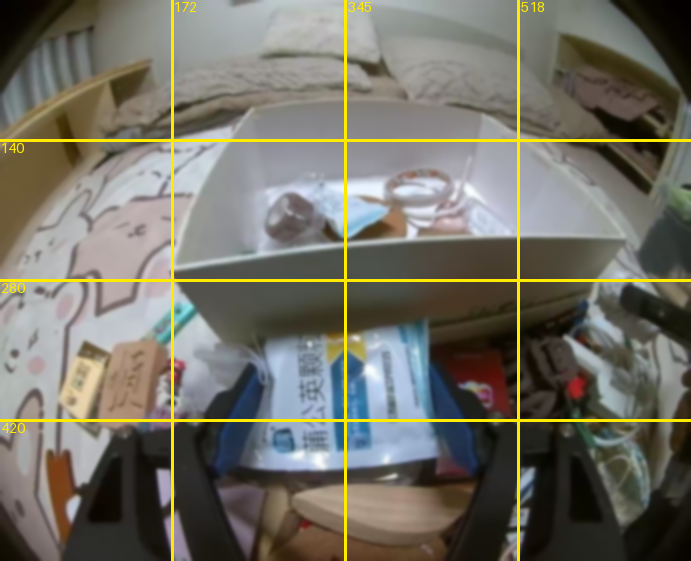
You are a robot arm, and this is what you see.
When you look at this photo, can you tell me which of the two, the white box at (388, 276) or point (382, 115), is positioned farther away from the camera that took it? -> point (382, 115)
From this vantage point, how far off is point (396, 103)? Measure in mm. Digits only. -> 257
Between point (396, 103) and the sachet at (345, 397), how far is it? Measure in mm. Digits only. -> 323
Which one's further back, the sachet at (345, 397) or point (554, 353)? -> point (554, 353)
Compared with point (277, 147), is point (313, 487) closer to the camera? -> Yes
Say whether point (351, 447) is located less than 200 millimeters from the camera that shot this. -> Yes
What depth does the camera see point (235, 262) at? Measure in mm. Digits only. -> 94
